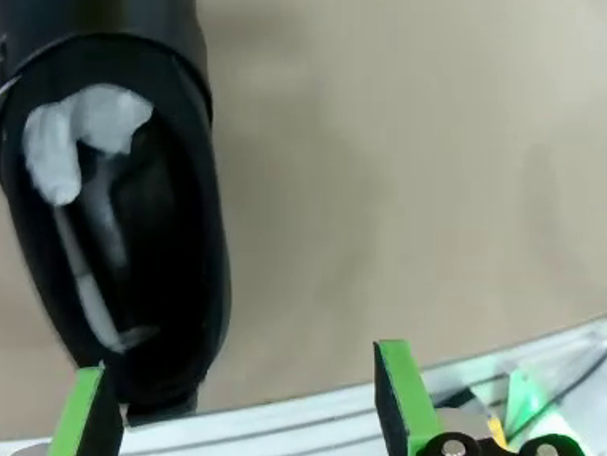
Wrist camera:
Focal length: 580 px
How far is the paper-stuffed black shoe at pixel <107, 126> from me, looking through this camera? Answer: 6.4 in
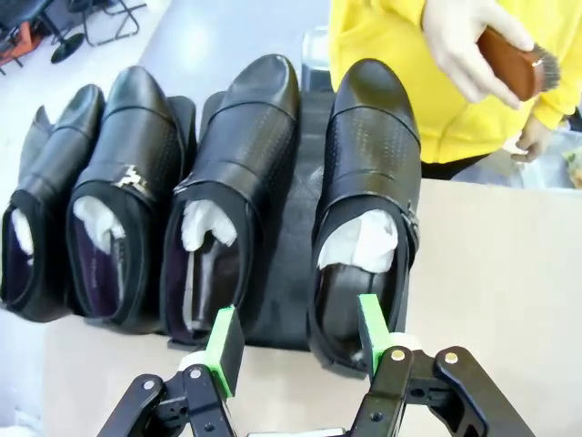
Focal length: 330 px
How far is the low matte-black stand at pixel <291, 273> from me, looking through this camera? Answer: 12.0 in
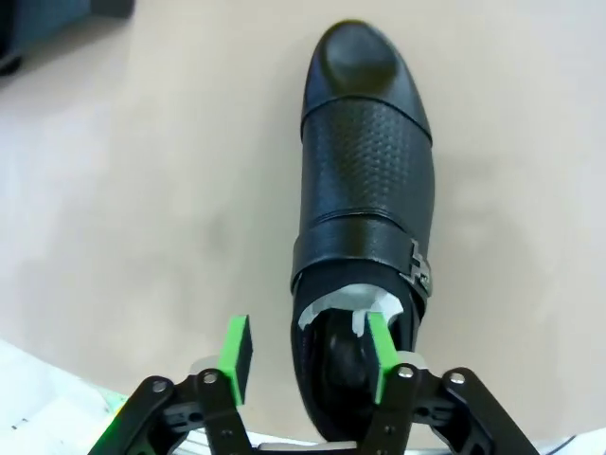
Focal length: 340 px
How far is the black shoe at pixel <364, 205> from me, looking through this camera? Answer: 6.7 in
